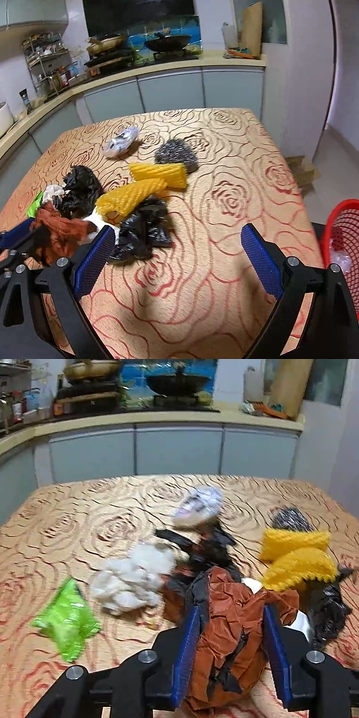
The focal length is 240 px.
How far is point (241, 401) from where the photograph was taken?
137.3 cm

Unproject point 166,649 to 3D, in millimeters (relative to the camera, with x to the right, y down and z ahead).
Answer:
(-6, 39, 81)

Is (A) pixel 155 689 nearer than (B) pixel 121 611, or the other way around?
(A) pixel 155 689

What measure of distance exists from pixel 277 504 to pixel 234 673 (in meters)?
0.359

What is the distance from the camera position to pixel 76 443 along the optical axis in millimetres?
869

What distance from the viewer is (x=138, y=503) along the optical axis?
0.399m

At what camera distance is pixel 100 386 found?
2.878 feet

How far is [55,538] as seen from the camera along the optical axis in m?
0.316

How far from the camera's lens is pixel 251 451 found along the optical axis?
1010 millimetres

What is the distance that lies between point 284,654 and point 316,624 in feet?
0.409

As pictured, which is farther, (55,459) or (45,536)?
(55,459)

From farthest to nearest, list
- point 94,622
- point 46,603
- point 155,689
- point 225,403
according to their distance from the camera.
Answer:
point 225,403 → point 46,603 → point 94,622 → point 155,689

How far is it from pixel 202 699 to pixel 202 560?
0.367 feet

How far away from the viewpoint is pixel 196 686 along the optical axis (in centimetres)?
9.7

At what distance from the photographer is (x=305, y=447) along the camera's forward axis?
0.962 metres

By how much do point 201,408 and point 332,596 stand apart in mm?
1079

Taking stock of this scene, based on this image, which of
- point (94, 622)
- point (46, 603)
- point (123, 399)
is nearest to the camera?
point (94, 622)

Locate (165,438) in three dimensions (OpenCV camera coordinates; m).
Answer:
(-0.071, -0.402, 0.929)

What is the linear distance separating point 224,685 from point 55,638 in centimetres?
14.5

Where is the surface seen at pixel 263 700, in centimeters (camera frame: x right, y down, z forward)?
(5.4, 11.4, 13.7)

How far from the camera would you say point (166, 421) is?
89.7 centimetres

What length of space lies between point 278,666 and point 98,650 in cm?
15.4

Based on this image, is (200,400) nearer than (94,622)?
No
